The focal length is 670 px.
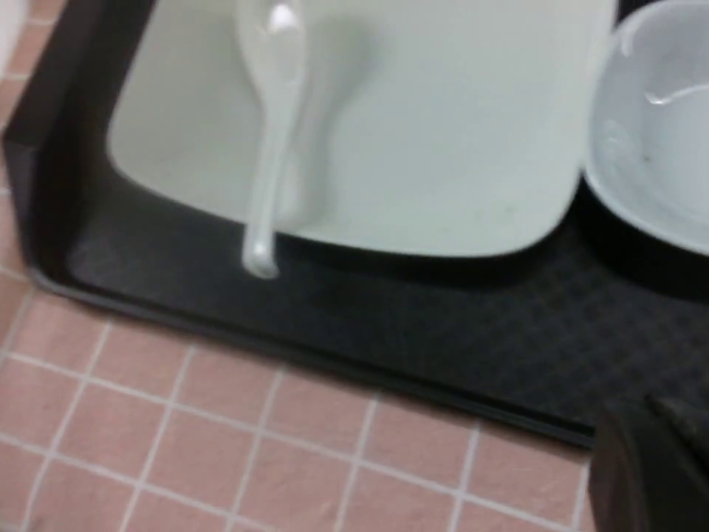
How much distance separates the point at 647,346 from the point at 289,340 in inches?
6.55

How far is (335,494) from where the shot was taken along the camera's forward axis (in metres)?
0.31

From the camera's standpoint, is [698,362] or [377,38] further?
[377,38]

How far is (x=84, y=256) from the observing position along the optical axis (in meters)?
0.37

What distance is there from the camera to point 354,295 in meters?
0.33

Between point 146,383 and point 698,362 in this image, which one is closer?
point 698,362

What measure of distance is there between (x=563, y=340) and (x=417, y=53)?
170 millimetres

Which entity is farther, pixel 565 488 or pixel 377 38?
pixel 377 38

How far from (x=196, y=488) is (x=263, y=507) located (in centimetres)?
3.5

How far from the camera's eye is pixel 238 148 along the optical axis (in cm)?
36.7

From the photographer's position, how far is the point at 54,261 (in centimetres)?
37.1

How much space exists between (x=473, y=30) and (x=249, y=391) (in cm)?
21.9

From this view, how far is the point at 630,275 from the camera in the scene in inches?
11.86

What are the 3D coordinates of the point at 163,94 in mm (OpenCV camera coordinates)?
(-106, -96, 384)

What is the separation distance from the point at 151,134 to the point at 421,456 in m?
0.22

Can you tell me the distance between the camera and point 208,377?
0.34m

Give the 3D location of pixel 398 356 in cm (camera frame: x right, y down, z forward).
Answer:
(2.1, 4.3, 31.6)

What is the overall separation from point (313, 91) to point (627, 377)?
216 mm

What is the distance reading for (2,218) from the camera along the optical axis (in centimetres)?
38.6

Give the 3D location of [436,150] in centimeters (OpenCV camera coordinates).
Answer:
(4.2, -5.9, 33.9)

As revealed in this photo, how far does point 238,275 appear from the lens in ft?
1.14
